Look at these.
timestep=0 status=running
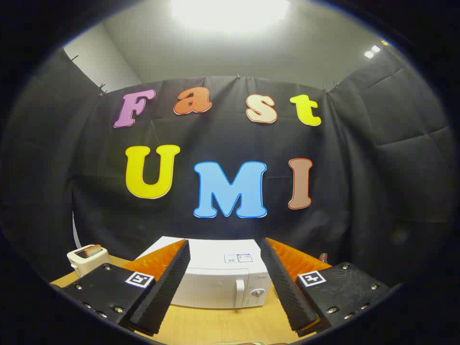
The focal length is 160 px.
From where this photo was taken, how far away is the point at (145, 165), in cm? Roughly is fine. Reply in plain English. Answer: It's 69 centimetres away.
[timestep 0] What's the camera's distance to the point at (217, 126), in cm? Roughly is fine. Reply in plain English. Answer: Looks like 76 centimetres.
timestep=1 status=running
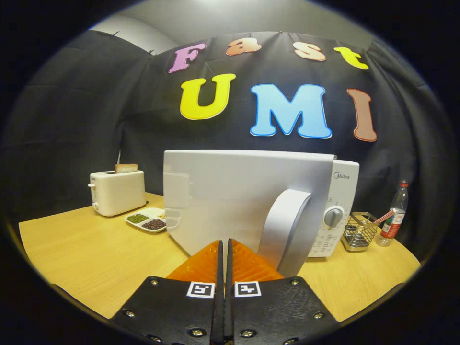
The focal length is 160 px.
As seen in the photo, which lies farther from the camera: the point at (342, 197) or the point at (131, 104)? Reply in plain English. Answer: That's the point at (131, 104).
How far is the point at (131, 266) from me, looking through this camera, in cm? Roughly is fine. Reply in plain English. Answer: I'd say 21 centimetres.
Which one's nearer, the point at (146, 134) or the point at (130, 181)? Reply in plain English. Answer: The point at (130, 181), I think.
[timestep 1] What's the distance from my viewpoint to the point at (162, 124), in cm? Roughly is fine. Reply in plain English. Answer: Looks like 75 centimetres.
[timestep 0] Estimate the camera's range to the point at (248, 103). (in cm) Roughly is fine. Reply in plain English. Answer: Looks like 80 centimetres.
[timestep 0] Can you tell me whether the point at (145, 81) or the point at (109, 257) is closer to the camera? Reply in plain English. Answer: The point at (109, 257) is closer to the camera.
